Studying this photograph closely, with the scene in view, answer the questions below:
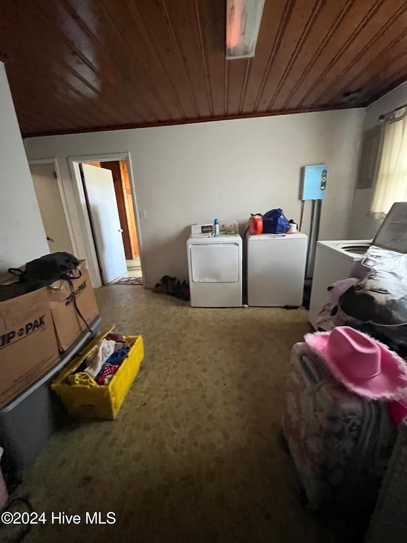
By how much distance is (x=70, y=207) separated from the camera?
3.36m

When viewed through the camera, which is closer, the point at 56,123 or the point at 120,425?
the point at 120,425

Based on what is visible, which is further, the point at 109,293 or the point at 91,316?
the point at 109,293

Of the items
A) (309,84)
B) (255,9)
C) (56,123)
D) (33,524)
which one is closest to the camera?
(33,524)

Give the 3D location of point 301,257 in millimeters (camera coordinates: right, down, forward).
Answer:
(1097, -154, 2520)

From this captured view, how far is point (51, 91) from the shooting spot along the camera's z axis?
200 centimetres

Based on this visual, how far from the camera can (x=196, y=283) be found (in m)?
2.76

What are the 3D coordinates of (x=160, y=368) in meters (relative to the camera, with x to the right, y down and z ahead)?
(-0.35, 0.78, 1.81)

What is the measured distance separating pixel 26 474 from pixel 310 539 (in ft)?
4.32

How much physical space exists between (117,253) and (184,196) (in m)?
1.85

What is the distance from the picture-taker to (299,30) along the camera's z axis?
1.40 meters

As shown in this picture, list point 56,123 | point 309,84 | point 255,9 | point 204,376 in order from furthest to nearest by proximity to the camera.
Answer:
point 56,123 → point 309,84 → point 204,376 → point 255,9

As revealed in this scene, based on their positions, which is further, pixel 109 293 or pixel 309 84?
pixel 109 293

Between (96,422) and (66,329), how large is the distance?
0.60 meters

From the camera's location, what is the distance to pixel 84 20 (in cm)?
126

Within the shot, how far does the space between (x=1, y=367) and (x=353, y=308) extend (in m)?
1.73

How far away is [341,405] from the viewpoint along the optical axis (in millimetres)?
735

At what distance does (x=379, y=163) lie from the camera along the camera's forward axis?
7.88ft

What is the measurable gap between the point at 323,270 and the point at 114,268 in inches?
133

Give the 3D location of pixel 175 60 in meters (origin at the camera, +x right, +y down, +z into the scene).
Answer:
(-0.21, -1.55, 1.64)

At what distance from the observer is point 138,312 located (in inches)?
110

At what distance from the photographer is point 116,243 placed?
13.6 feet

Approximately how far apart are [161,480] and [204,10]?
2.43 metres
